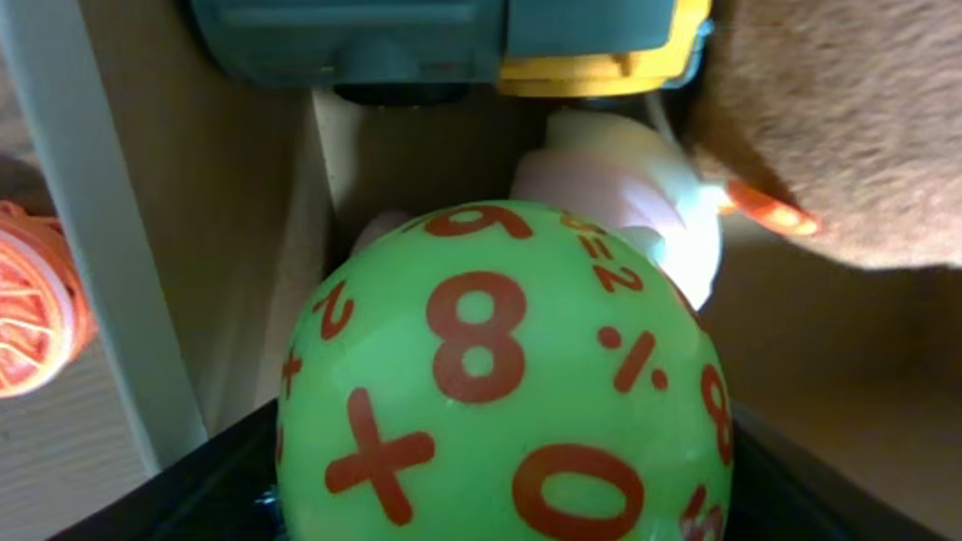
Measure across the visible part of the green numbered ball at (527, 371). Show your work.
Real size ≈ 5.7 cm
Edge pixels: (283, 371), (718, 371)
Size in pixels = 718 - 283 = 435 px
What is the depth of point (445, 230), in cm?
7.5
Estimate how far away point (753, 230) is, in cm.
17.2
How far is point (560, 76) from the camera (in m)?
0.109
